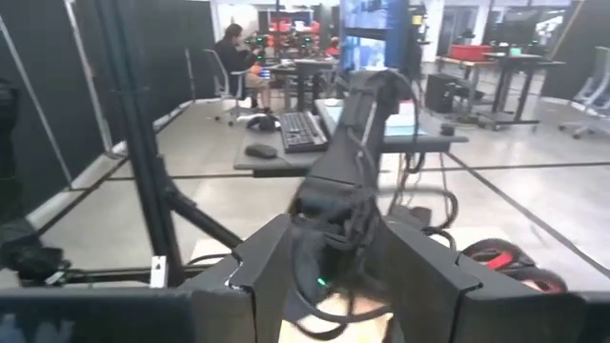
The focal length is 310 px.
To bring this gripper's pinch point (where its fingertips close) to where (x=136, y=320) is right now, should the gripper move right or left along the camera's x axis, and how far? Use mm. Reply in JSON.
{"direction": "left", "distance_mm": 30}

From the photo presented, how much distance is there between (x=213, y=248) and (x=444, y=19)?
5122 mm

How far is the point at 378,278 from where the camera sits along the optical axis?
1.026 ft

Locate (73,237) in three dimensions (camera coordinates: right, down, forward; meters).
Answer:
(-1.656, 0.458, 2.173)

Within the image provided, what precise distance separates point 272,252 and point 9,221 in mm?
671

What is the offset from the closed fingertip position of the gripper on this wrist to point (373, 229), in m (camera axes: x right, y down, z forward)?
(0.063, 0.043, 0.233)

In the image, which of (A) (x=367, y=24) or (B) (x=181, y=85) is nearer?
(A) (x=367, y=24)

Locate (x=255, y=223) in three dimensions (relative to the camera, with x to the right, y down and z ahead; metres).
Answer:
(-0.380, 0.376, 2.318)

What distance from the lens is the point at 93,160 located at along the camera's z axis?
3.160m

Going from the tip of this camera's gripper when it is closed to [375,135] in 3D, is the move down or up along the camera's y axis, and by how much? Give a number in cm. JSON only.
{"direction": "up", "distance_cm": 6.7}

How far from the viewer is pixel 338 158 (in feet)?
1.200

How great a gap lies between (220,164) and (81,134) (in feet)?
4.397

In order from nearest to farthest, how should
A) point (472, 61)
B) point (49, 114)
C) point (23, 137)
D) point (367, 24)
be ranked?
point (367, 24)
point (23, 137)
point (49, 114)
point (472, 61)

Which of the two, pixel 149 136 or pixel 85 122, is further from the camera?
pixel 85 122

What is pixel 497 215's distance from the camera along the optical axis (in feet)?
8.259

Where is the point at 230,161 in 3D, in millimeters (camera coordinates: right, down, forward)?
(-826, -128, 3344)

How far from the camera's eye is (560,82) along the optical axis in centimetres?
436.9

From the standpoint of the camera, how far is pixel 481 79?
494.5 centimetres

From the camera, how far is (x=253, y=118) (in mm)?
1334

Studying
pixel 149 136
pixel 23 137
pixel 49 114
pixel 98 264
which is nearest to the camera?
pixel 149 136

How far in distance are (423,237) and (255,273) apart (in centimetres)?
4.9

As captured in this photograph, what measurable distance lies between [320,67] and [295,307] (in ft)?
10.914

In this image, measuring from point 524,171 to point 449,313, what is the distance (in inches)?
153.59

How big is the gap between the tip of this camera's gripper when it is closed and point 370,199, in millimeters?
236

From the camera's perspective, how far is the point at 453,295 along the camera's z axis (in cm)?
6.1

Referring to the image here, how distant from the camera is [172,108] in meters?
4.526

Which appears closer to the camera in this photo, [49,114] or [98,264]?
[98,264]
